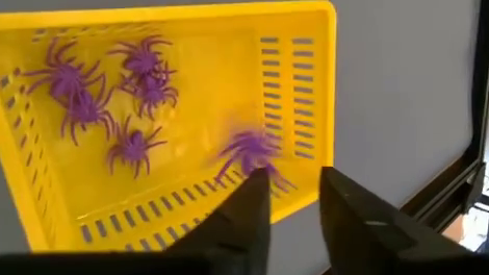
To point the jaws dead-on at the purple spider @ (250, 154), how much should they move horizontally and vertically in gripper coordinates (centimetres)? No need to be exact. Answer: Left by 2 centimetres and down by 4 centimetres.
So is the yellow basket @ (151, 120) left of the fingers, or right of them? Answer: Left.
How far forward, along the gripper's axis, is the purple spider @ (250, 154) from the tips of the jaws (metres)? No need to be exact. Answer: About 0.11 metres.
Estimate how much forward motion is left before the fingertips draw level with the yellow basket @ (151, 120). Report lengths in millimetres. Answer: About 82 millimetres.
